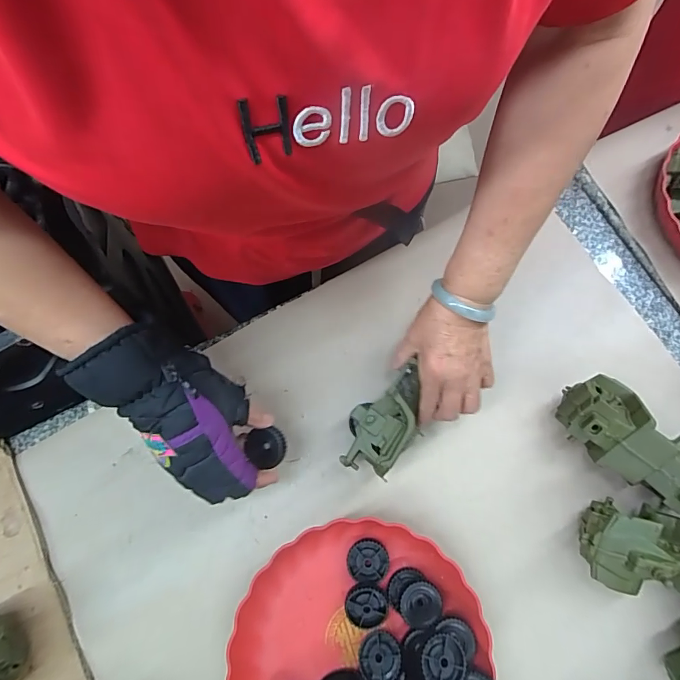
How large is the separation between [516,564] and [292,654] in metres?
0.256

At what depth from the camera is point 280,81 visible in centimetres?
16.1

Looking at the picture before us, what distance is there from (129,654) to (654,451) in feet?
1.886

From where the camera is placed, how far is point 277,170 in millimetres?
193

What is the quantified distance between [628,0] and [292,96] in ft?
0.702

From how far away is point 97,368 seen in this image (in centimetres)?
32.3

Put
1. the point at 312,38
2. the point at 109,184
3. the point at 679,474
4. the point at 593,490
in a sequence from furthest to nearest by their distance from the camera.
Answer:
the point at 593,490, the point at 679,474, the point at 109,184, the point at 312,38

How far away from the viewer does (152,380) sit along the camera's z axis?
0.339 m

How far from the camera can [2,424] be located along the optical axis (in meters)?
0.590

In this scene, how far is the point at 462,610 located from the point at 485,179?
416mm

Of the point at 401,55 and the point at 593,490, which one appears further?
the point at 593,490

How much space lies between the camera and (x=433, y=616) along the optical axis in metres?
0.427

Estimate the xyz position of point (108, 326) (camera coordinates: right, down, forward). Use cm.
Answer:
(-18.2, -1.1, 33.3)

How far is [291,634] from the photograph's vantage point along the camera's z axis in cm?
44.7

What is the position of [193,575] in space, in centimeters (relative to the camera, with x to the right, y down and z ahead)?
(-15.8, 25.5, 46.5)

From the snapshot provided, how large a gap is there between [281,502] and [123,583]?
0.186 metres

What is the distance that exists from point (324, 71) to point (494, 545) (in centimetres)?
48.4

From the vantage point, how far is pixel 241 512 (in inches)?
18.92

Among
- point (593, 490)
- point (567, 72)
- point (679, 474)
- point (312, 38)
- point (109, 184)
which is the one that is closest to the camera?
point (312, 38)

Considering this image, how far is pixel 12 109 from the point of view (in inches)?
6.17

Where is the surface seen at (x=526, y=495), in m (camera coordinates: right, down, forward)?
(0.214, 0.177, 0.474)

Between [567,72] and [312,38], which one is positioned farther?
[567,72]
